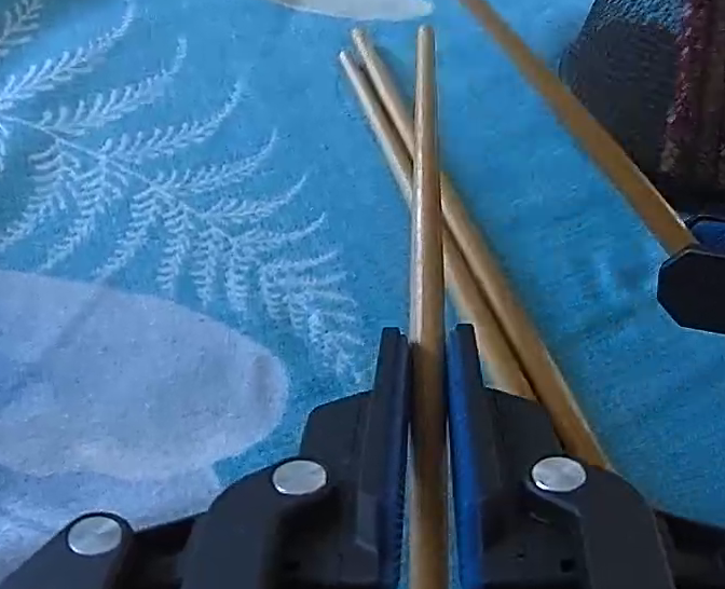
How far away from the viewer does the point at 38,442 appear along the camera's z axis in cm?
12.8

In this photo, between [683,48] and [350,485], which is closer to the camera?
[350,485]

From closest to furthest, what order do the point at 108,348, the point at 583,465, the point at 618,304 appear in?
the point at 583,465 → the point at 108,348 → the point at 618,304

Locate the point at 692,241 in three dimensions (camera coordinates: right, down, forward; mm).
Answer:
(69, -9, 128)

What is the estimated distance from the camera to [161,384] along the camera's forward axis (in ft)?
0.456

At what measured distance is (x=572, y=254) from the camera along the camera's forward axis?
6.63 inches

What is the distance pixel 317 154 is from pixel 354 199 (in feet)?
0.054

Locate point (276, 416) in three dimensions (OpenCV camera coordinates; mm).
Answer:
(-18, 26, 140)

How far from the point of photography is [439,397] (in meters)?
0.118

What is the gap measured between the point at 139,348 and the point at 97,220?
35 millimetres

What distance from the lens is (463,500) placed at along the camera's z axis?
0.084 m

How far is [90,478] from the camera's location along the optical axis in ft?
0.417

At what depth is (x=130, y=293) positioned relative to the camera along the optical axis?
14.7 centimetres

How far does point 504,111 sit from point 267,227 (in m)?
0.080

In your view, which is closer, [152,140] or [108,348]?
[108,348]

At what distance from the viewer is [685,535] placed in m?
0.075

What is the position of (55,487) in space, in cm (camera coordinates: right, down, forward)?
(-6.4, 4.2, 12.5)

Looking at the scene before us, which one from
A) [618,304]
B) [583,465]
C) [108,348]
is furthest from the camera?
[618,304]

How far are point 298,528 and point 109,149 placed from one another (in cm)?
12.1

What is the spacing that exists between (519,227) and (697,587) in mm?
116

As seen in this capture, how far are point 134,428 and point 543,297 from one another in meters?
0.101

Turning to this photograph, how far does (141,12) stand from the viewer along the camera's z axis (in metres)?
0.185

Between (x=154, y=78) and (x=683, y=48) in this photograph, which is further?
(x=154, y=78)
